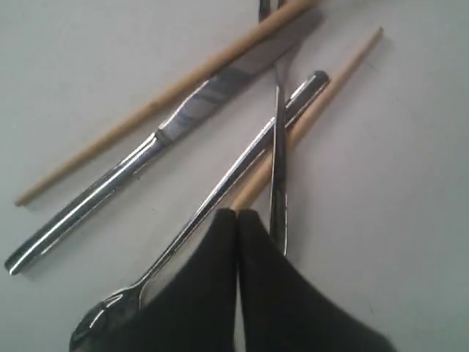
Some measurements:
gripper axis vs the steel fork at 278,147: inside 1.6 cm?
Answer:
Nope.
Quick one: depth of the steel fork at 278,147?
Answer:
20 cm.
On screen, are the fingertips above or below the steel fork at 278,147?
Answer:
Below.
